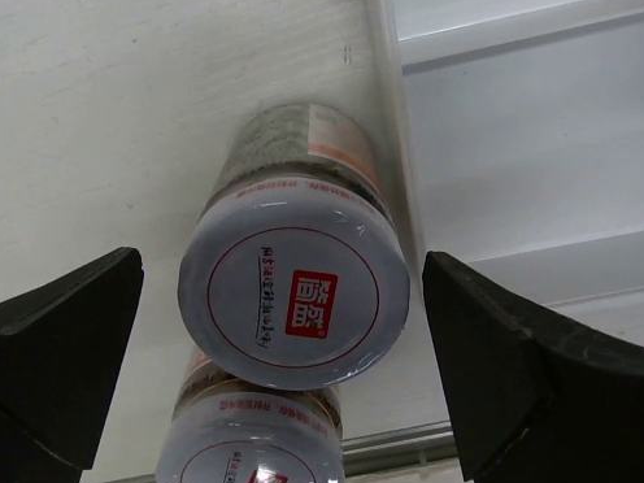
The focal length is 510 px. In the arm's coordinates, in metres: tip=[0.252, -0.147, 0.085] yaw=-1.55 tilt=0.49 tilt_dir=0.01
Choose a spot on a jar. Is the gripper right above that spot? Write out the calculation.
Jar: pixel (295, 277)
Going straight down, the gripper lands at: (279, 262)
Offset right in the image ≈ 0.005 m
Offset up in the image ≈ 0.007 m (measured parallel to the ground, though from here the point appears below the landing spot)
Image right, in the arm's axes = (cos(yaw), sin(yaw)) = (cos(-1.55), sin(-1.55)) = (0.021, -1.000)
Image up, in the arm's axes = (-sin(yaw), cos(yaw)) = (1.000, 0.021)
Move = offset right × image right + offset up × image up = 0.005 × (0.021, -1.000) + 0.007 × (1.000, 0.021) = (0.007, -0.005) m
Goal = tip + move = (0.252, -0.147) + (0.007, -0.005) = (0.259, -0.152) m
Distance to move = √(0.007² + (-0.005)²) = 0.009 m
Lined up (within 0.02 m)? 0.009 < 0.02, so yes
